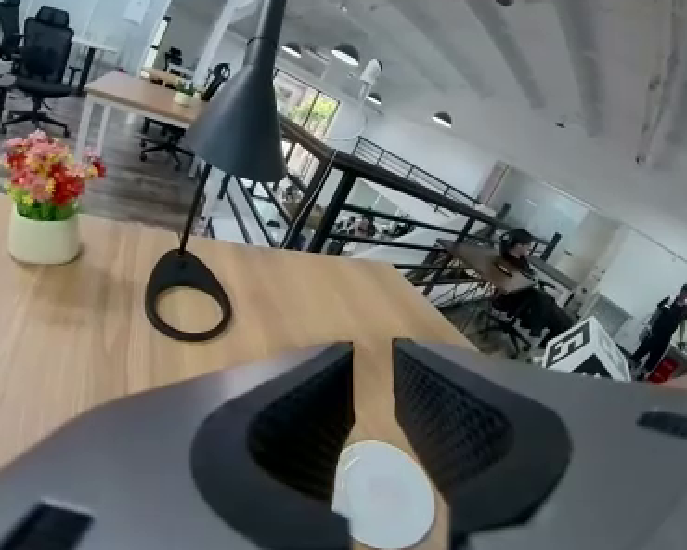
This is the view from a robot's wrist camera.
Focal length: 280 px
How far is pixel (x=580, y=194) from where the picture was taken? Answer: roughly 4.09 m
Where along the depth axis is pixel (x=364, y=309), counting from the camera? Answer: roughly 0.72 m
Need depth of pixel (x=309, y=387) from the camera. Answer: roughly 0.09 m
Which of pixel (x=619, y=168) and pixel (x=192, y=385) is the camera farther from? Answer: pixel (x=619, y=168)
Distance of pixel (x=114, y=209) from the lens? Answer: roughly 1.62 m
